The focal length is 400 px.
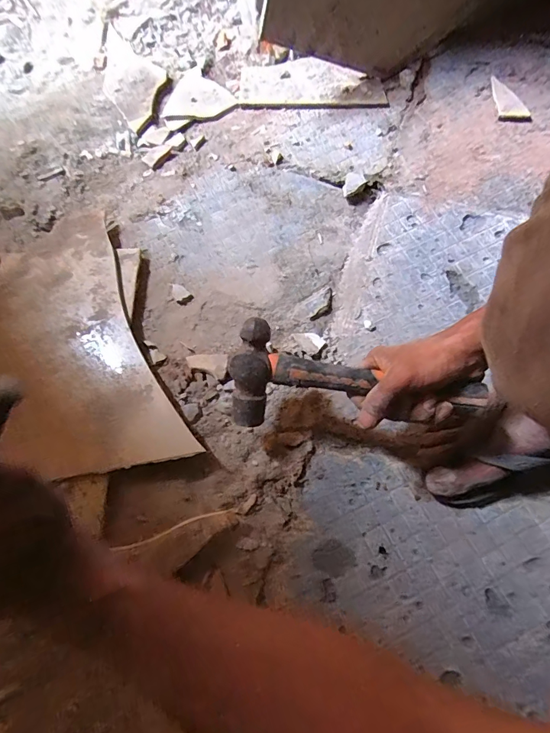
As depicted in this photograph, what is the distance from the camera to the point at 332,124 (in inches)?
27.08

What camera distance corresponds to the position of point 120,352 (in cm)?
51.7

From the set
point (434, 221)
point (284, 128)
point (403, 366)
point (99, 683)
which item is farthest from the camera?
point (284, 128)

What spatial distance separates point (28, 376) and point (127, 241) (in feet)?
0.808

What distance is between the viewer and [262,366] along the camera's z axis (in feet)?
1.423

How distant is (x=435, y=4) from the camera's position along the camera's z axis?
2.217ft

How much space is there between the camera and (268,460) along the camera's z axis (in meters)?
0.497

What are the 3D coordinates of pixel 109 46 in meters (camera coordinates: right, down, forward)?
(-0.326, -0.629, 0.782)

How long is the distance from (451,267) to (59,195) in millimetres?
637

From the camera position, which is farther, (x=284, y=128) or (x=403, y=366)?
(x=284, y=128)

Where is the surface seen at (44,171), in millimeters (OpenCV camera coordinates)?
(-391, -330, 671)

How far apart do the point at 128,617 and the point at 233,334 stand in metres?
0.357

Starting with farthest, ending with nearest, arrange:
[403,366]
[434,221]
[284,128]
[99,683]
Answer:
[284,128], [434,221], [99,683], [403,366]

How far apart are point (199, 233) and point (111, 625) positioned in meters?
0.526

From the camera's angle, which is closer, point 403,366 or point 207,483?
point 403,366

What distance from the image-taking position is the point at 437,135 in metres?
0.675

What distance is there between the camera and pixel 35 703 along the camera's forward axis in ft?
1.356

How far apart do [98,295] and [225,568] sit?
1.276 feet

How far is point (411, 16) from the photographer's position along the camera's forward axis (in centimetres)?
67.2

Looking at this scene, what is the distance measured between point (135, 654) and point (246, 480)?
0.702ft

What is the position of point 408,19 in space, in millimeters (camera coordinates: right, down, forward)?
(221, -576, 674)

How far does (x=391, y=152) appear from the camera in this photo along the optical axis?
2.181 ft
